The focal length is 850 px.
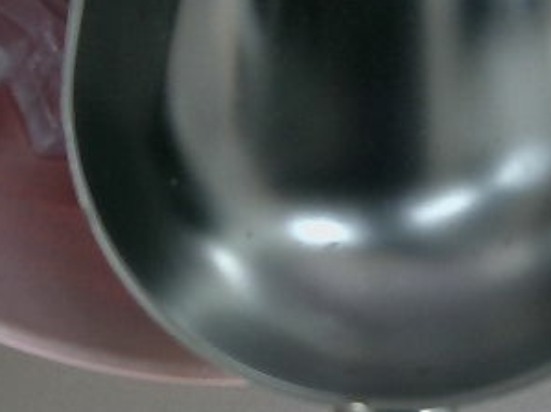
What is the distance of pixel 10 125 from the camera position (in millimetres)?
176

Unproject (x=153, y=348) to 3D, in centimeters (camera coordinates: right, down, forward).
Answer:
(-2.2, 2.6, 15.5)

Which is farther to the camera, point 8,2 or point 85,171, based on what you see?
point 8,2

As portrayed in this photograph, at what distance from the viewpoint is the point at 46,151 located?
0.18 meters

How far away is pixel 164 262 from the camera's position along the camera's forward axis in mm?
131

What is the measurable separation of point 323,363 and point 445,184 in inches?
1.42

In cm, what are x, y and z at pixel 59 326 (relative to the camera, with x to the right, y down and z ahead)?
(-3.8, 2.2, 15.4)

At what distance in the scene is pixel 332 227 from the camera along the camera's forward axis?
0.447 ft

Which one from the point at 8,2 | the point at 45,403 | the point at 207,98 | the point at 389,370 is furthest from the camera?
the point at 45,403

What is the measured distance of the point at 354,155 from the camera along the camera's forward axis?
0.14 meters

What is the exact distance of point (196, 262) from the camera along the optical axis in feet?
0.44

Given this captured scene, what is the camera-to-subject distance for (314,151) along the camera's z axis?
0.14m

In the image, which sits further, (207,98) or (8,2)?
(8,2)

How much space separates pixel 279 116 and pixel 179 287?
0.03 metres

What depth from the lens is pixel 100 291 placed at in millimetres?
163

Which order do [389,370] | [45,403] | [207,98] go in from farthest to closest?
[45,403]
[207,98]
[389,370]

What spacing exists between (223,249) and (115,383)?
0.13 metres

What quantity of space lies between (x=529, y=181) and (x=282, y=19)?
4.8 cm

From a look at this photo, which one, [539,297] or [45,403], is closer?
[539,297]

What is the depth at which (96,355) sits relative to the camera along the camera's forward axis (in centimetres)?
15.2

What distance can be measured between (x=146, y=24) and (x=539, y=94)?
6.4 cm

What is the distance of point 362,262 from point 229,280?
21mm

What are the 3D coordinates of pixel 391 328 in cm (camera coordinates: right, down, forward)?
(1.7, 1.8, 12.7)
